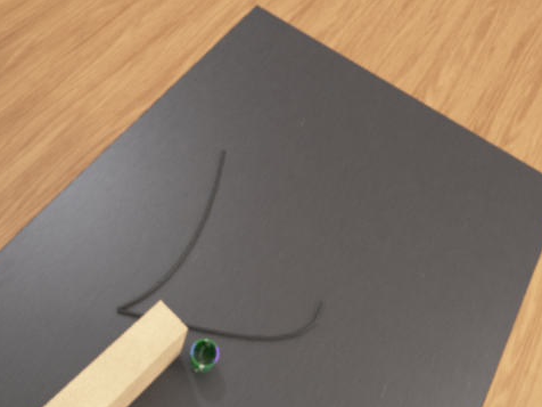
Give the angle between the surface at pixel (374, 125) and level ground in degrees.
0°
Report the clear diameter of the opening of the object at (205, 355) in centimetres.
2.8 centimeters
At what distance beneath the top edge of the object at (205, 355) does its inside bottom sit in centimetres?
3.3 centimeters
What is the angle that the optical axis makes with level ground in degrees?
59°
